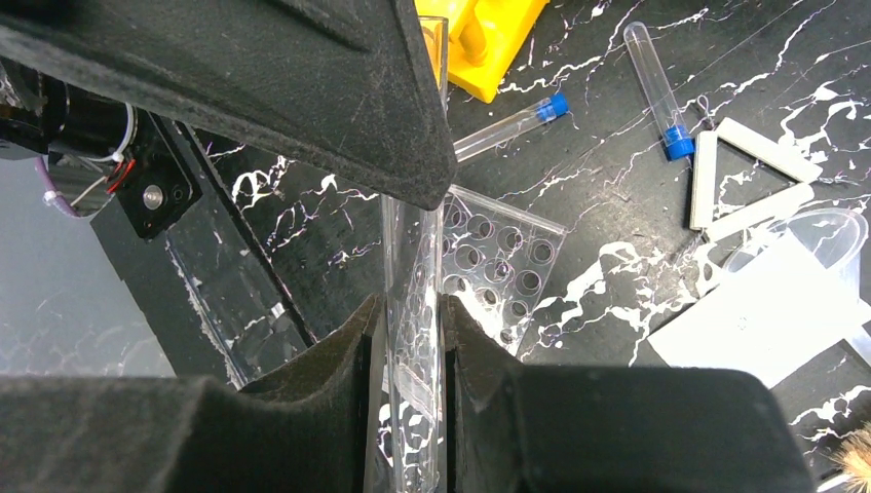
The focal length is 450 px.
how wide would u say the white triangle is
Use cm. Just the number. 5.8
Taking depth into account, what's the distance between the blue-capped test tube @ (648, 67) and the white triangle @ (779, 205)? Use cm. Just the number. 10.5
